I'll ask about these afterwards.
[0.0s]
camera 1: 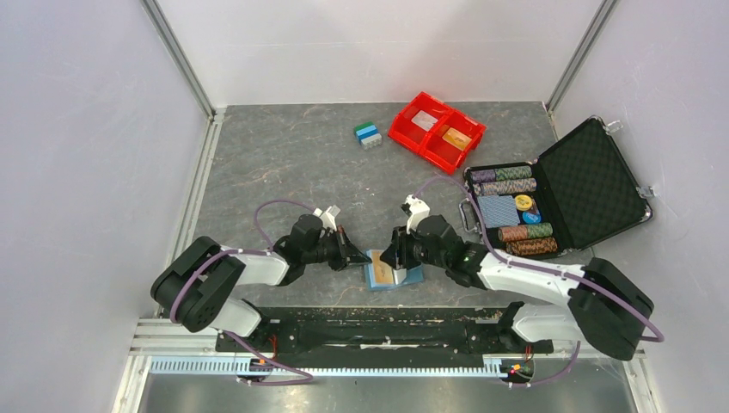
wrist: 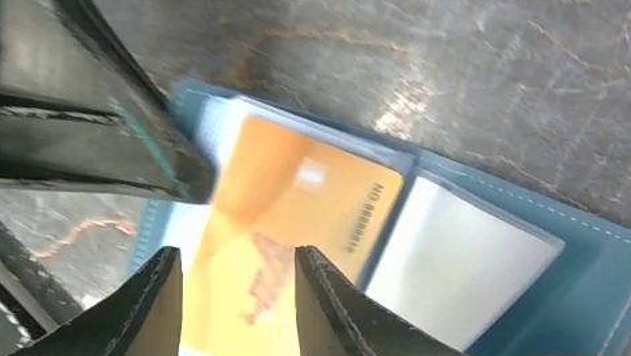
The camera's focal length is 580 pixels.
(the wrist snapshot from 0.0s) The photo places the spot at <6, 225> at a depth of 287 mm.
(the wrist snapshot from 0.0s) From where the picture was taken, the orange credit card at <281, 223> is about 205 mm away.
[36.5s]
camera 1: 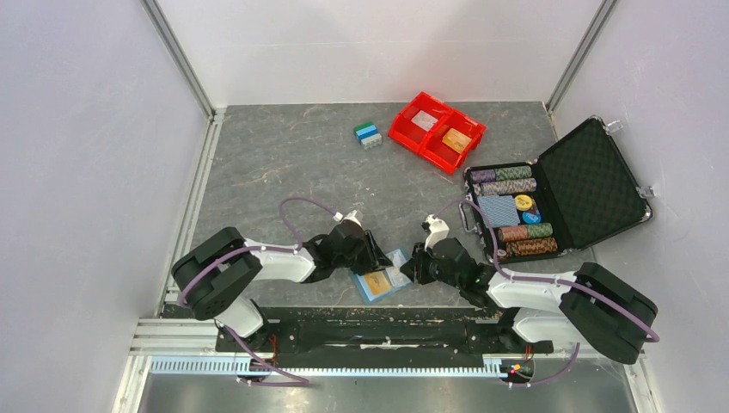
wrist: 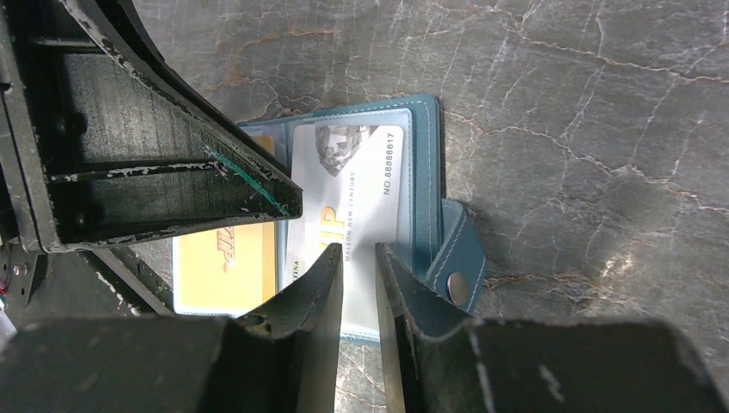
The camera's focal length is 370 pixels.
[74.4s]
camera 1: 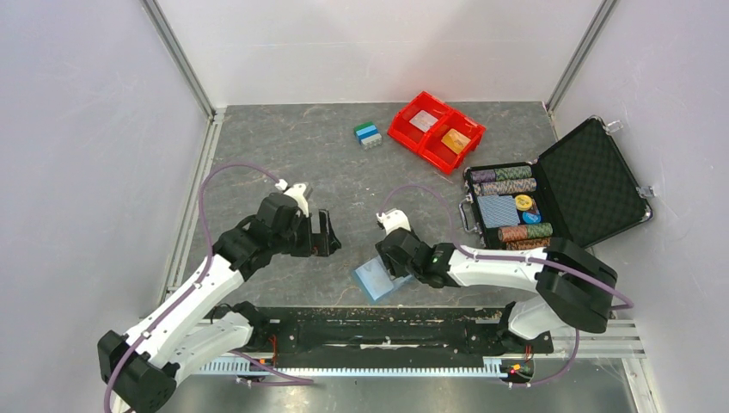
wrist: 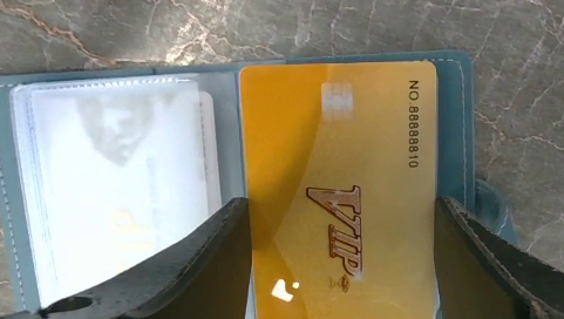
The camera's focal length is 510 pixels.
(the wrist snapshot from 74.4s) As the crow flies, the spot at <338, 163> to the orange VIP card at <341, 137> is 7 mm.
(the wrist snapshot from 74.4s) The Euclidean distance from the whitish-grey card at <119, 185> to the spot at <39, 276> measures 45 mm.
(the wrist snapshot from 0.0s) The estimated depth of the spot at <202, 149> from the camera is 211 mm.
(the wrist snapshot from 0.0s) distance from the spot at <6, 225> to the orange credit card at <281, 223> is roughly 171 mm
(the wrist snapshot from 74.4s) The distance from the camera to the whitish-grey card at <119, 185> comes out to 169 mm.
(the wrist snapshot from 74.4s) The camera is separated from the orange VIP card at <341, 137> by 139 mm.
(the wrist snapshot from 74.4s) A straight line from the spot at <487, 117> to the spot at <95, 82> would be 125 mm long.
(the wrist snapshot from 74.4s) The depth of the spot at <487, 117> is 160 mm.
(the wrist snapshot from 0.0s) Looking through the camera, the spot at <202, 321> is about 217 mm away.
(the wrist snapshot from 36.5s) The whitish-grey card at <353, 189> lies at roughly 157 mm from the camera.
